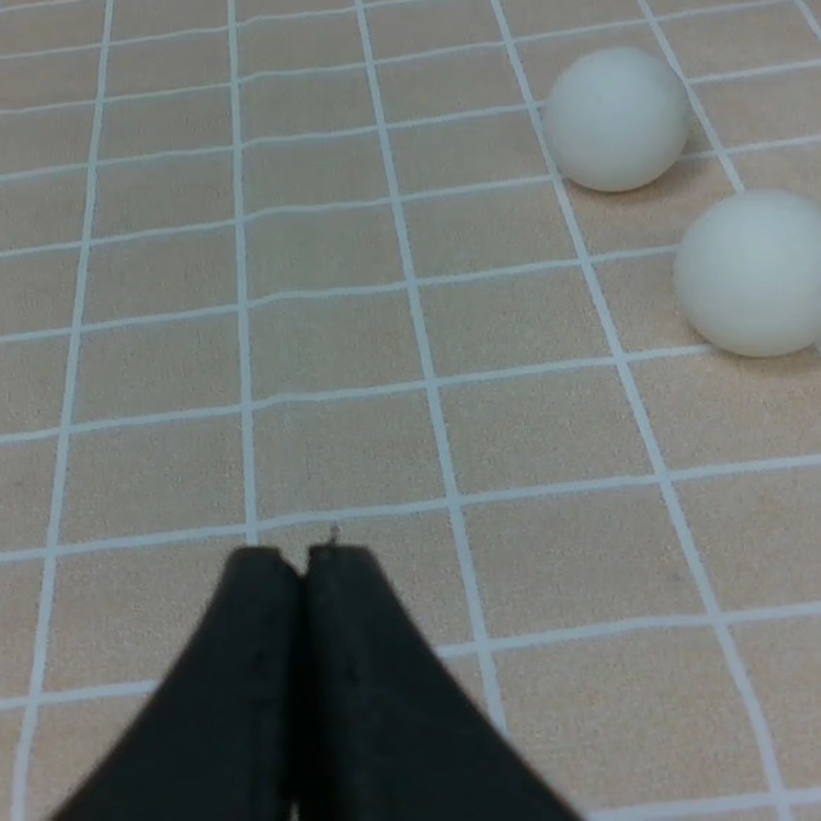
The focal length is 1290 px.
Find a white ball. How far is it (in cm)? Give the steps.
Position in the image: (767, 252)
Edges: (764, 192), (764, 356)
Span in pixels = 356 - 192 = 164 px
True span ≈ 3.9 cm
Depth = focal length * true span / span in pixels = 1290 * 3.9 / 164 = 30.7 cm
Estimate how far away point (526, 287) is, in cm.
34.8
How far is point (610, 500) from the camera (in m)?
0.292
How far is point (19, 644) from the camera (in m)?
0.285
